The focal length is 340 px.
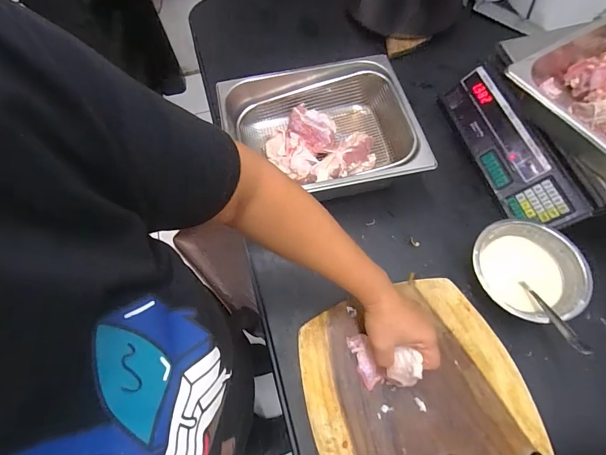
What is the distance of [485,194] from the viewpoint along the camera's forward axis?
607mm

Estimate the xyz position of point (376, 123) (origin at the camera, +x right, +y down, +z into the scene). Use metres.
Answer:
(0.142, -0.202, 0.668)

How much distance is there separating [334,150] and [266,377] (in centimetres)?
85.8

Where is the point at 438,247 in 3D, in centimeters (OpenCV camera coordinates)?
(22.4, 3.2, 57.9)

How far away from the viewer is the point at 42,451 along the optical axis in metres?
0.15

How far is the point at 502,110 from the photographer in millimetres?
616

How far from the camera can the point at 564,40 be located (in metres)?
0.53

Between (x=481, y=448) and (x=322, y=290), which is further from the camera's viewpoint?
(x=322, y=290)

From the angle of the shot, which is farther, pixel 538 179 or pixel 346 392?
pixel 538 179

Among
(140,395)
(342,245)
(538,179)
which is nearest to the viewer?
(140,395)

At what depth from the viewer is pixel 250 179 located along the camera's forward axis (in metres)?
0.33

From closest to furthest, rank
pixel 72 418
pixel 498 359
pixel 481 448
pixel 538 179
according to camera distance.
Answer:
1. pixel 72 418
2. pixel 481 448
3. pixel 498 359
4. pixel 538 179

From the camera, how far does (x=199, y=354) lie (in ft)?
0.69

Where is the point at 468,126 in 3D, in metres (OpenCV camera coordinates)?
(0.308, -0.188, 0.651)

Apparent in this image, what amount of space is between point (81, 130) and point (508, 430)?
562 mm

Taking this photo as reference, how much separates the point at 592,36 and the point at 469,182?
11.56 inches

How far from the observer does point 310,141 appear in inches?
25.17

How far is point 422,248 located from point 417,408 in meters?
0.24

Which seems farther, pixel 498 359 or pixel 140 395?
pixel 498 359

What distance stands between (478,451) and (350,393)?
16.6 centimetres

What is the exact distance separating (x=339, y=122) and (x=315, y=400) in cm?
49.3

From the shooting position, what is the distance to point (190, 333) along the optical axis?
0.685 ft

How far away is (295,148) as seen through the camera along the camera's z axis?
25.10 inches
